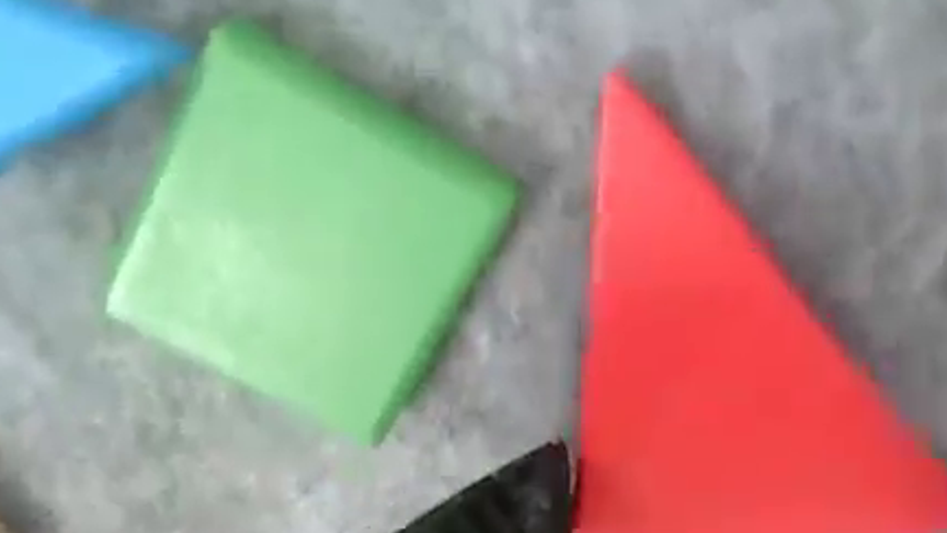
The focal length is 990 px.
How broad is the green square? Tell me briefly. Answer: Around 3.5 cm, I'd say.
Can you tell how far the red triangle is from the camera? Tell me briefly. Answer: Roughly 11.7 cm.
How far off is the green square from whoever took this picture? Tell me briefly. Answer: Somewhere near 10.8 cm.
